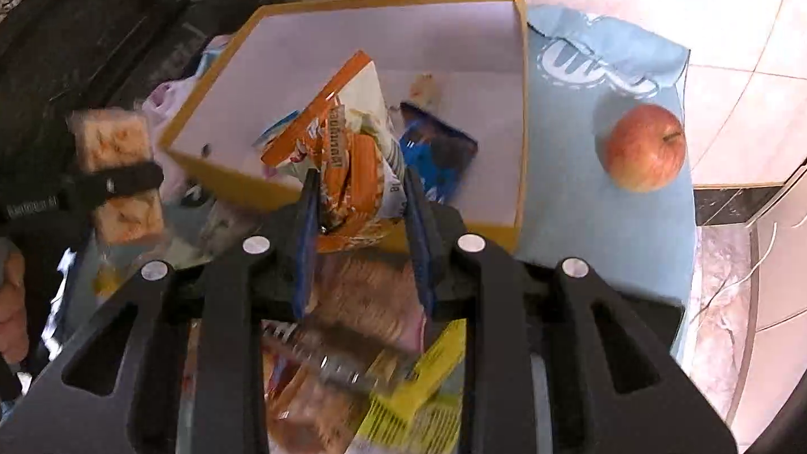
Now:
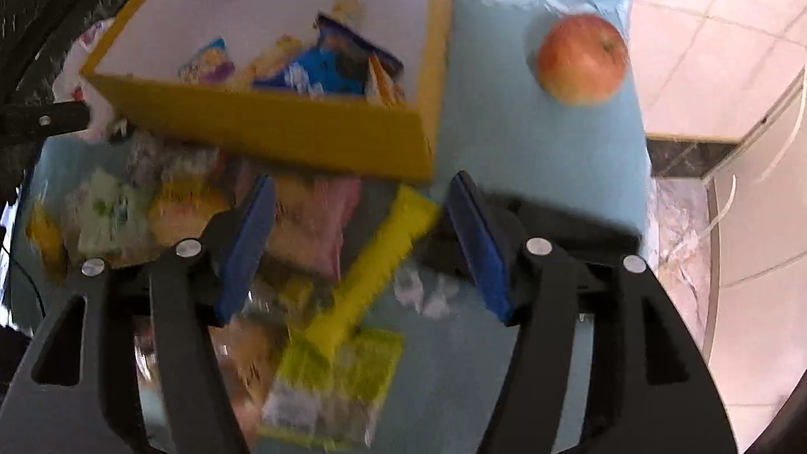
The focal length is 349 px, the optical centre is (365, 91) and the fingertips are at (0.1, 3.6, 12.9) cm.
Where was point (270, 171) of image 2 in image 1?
[357, 254]
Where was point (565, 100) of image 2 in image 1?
[630, 188]
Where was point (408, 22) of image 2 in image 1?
[487, 105]
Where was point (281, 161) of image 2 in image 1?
[368, 245]
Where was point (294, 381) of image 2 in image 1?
[372, 439]
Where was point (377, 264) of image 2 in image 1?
[457, 341]
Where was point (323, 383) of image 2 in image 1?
[400, 441]
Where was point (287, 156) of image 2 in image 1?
[376, 241]
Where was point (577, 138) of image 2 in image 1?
[639, 224]
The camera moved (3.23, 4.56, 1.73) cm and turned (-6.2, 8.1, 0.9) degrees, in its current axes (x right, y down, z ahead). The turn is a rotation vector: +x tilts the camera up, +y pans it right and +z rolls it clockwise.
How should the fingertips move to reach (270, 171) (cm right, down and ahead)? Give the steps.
Same point in image 1: (357, 254)
Lens distortion: too large to triangulate
Depth by eye ≈ 26.7 cm
Right of the camera ≈ -7.6 cm
Down from the camera ≈ 6.4 cm
From the fingertips = (right, down, depth) - fingertips = (-7.6, 6.4, 26.7) - (0.1, 3.6, 12.9) = (-7.7, 2.8, 13.8) cm
Is that point where the fingertips would close? no
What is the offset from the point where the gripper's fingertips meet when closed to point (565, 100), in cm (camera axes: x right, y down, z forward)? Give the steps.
Same point in image 1: (630, 188)
Lens distortion: too large to triangulate
Depth by eye ≈ 25.6 cm
Right of the camera ≈ 16.7 cm
Down from the camera ≈ 0.8 cm
From the fingertips = (right, down, depth) - fingertips = (16.7, 0.8, 25.6) - (0.1, 3.6, 12.9) = (16.6, -2.8, 12.7) cm
Is that point where the fingertips would close? no
